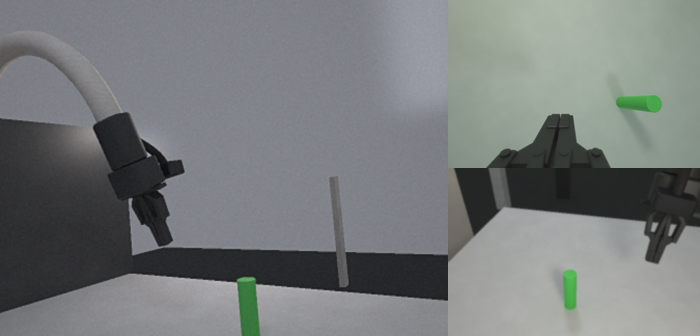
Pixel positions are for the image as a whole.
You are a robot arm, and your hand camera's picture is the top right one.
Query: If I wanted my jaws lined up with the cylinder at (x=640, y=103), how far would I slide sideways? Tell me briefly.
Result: Estimate: 117 millimeters right.
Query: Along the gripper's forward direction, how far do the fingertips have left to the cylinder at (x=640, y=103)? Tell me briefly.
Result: About 79 millimeters along the axis.
